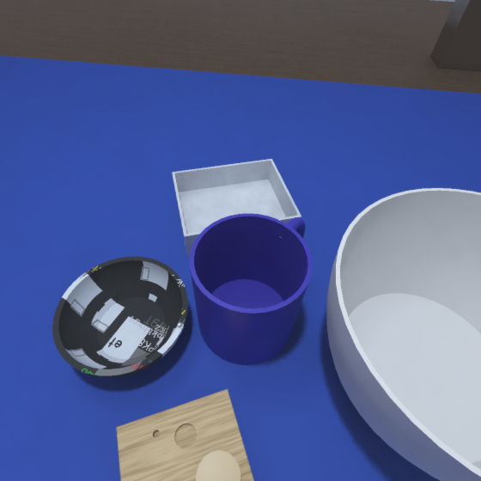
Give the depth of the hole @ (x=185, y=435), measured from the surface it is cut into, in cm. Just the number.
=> 0.4
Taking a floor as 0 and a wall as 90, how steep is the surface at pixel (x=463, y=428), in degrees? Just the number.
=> 0
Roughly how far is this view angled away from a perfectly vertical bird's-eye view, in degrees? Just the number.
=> 40
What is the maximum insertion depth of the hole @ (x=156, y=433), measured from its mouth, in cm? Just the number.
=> 0.5
